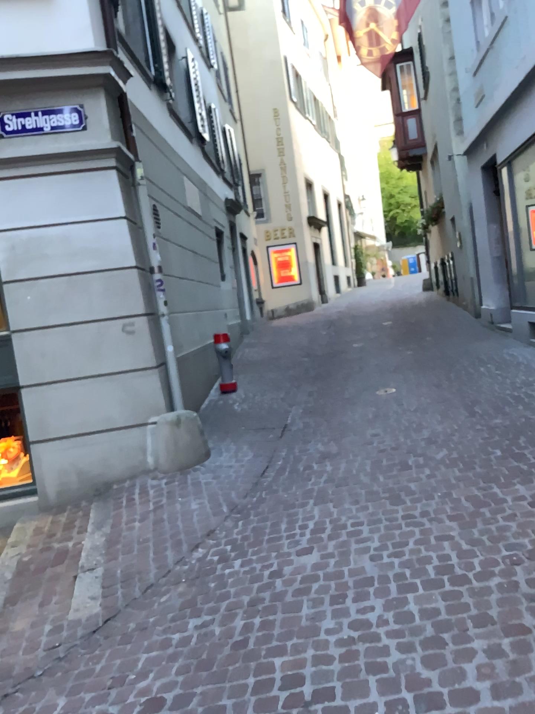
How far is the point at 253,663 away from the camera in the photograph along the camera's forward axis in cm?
234

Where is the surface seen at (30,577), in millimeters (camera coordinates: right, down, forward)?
(-1478, 1430, 3766)

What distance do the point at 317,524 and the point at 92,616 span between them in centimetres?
132

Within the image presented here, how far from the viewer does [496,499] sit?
10.8ft

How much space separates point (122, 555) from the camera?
12.1 feet

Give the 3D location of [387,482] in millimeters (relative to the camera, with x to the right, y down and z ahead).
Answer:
(780, 858, 3867)

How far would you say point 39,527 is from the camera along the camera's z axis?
458cm

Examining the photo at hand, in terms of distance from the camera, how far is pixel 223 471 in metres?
4.80

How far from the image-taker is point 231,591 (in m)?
2.98

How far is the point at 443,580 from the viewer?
2.62 m

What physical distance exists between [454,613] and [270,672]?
0.75 metres

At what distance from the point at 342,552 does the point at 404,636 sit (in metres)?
0.81

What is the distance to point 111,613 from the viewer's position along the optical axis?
10.1ft

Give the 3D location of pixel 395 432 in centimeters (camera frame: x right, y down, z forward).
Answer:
(104, 67, 484)

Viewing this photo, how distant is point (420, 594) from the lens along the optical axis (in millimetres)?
2549
